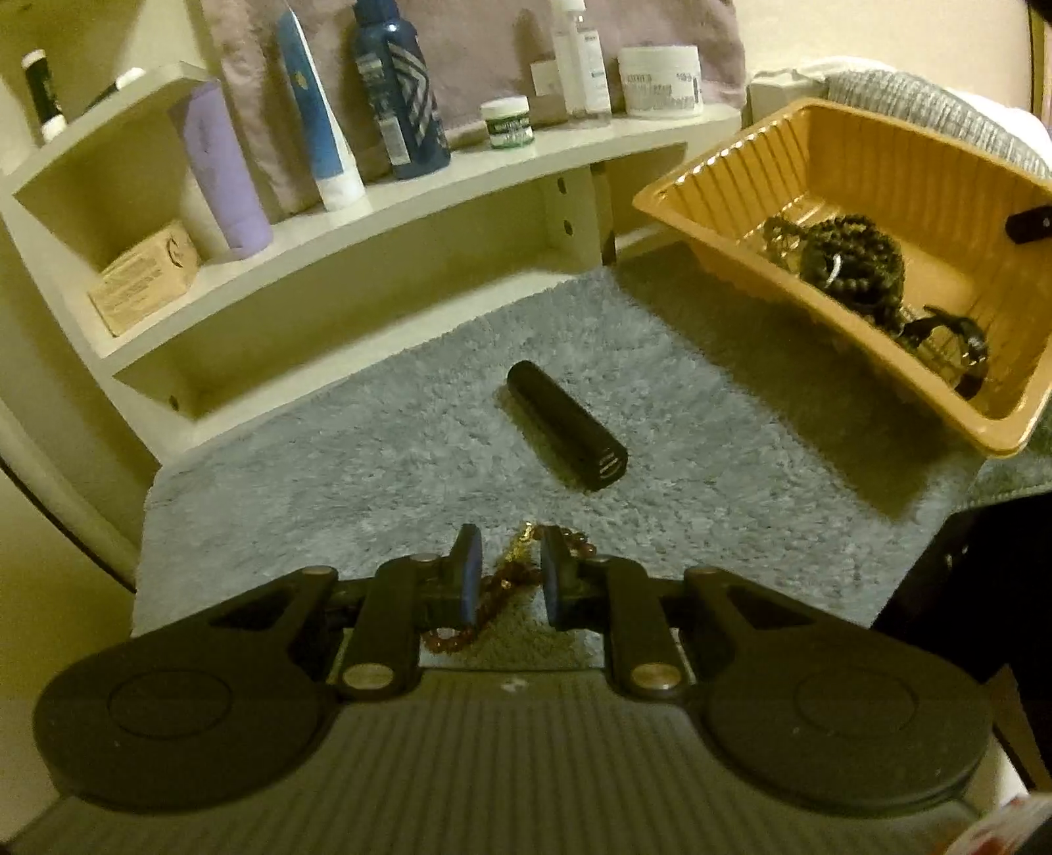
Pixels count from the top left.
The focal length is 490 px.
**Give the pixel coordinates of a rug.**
(691, 421)

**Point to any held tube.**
Not visible

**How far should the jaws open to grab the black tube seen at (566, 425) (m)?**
About 0.020m

